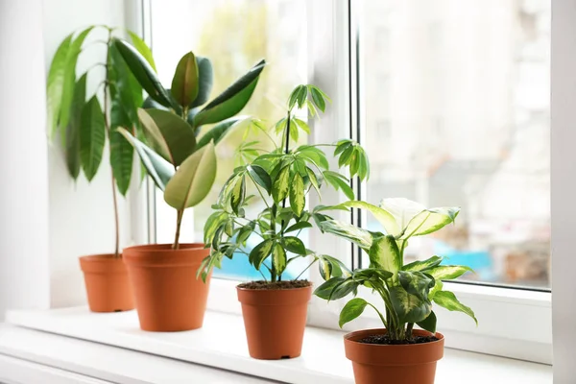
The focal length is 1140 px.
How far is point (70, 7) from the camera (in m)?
2.115
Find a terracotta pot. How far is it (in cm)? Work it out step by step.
Position in the image: (168, 285)
Endpoints: (154, 244), (182, 329)
Apparent size = sqrt((182 - 154)^2 + (329 - 244)^2) = 89 px
True size ≈ 14.7 cm
Depth = focal length * true size / apparent size = 1140 * 14.7 / 89 = 188.3 cm
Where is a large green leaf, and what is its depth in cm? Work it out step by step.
Position in the image: (70, 78)
Endpoints: (62, 141), (82, 31)
Apparent size = sqrt((82 - 62)^2 + (141 - 31)^2) = 112 px
True size ≈ 20.1 cm
Depth = focal length * true size / apparent size = 1140 * 20.1 / 112 = 204.6 cm
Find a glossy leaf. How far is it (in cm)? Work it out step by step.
Position in the image: (56, 84)
Endpoints: (50, 139), (68, 35)
Apparent size = sqrt((68 - 50)^2 + (139 - 35)^2) = 106 px
True size ≈ 18.9 cm
Depth = focal length * true size / apparent size = 1140 * 18.9 / 106 = 203.3 cm
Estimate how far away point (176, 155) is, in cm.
185.7
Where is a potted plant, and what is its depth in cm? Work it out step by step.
Position in the image: (178, 180)
Endpoints: (163, 330), (192, 54)
Apparent size = sqrt((192 - 163)^2 + (330 - 54)^2) = 278 px
True size ≈ 45.3 cm
Depth = focal length * true size / apparent size = 1140 * 45.3 / 278 = 185.8 cm
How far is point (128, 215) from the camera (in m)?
2.207
